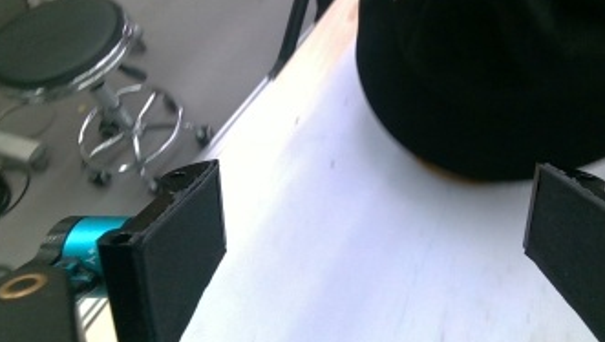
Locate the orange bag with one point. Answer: I can't find the orange bag in this picture.
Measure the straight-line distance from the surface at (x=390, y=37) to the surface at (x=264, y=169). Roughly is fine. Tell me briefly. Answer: Estimated: 0.20 metres.
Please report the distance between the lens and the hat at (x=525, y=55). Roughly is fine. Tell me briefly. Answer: Depth: 0.25 metres.
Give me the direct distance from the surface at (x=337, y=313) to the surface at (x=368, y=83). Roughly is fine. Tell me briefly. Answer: Approximately 0.22 metres.
